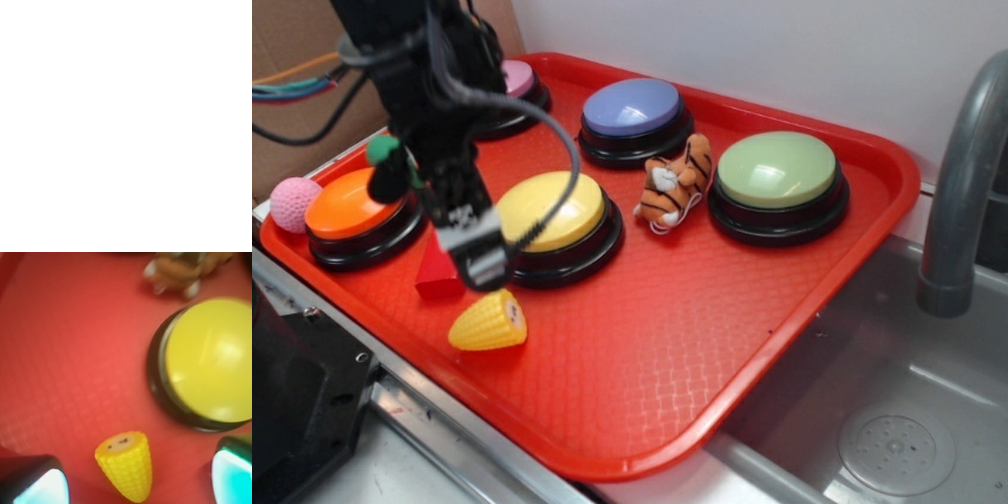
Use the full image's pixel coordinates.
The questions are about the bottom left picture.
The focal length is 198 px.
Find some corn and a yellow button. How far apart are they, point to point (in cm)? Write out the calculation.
Corn: at (126, 465), depth ≈ 10.7 cm
Yellow button: at (224, 359), depth ≈ 10.5 cm
Difference across the image ≈ 7.8 cm
Depth difference = 10.7 − 10.5 = 0.2 cm
Total distance = √(difference across the image² + depth difference²) = √(7.8² + 0.2²) = 7.8 cm
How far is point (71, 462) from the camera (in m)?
0.131
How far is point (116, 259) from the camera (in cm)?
14.1
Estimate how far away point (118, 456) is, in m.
0.105
